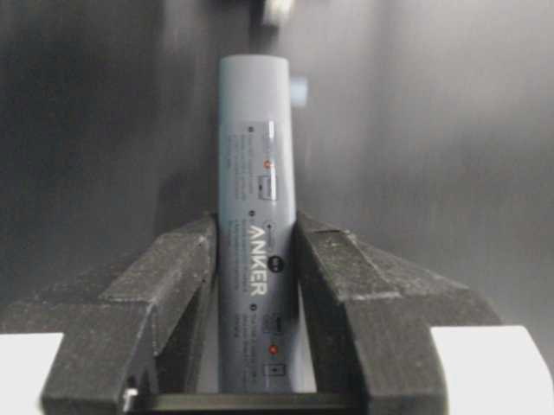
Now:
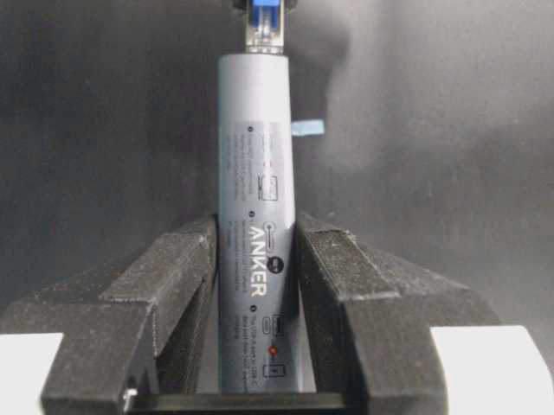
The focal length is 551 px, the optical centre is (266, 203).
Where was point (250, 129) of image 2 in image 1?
moved
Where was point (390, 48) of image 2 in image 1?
out of view
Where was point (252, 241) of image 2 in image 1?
moved
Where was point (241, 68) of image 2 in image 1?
moved
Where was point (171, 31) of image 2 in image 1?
out of view
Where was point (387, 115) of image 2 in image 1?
[379, 45]
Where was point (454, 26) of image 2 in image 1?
out of view
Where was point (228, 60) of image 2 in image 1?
moved
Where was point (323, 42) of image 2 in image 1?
out of view
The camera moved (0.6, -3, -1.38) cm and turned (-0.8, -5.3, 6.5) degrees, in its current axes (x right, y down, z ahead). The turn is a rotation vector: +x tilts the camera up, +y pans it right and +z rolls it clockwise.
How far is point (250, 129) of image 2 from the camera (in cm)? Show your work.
In image 1: it moved, so can't triangulate
Estimated depth ≈ 14.5 cm
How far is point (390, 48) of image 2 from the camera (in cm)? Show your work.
In image 1: out of view, so can't triangulate
Estimated depth ≈ 20.0 cm
